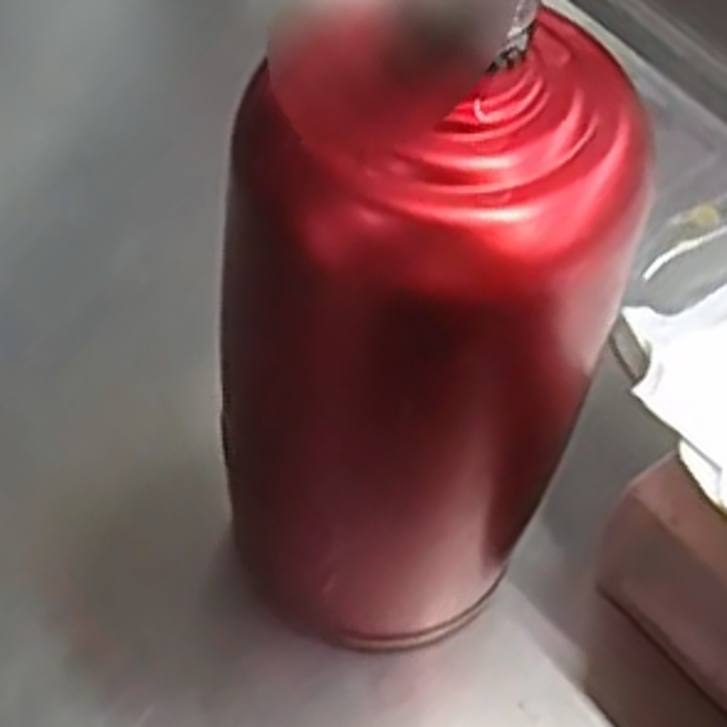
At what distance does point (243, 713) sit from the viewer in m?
0.37

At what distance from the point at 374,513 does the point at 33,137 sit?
33.3 centimetres

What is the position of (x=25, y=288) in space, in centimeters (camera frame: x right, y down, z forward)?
(-15.6, -3.5, 64.1)

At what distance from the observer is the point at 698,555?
35.5 cm

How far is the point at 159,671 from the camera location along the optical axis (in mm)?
370

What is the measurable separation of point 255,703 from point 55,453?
32.5 cm

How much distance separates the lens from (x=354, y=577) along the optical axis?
353 millimetres

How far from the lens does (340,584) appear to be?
0.35m

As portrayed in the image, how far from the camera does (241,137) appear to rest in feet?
0.93

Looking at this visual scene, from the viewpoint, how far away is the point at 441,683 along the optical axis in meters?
0.38

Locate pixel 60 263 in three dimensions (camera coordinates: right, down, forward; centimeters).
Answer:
(-14.1, -4.7, 64.7)

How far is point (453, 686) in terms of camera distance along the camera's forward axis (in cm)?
37.7

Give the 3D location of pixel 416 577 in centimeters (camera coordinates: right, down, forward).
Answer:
(1.3, 5.3, 35.5)

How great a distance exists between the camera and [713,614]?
35.6 centimetres
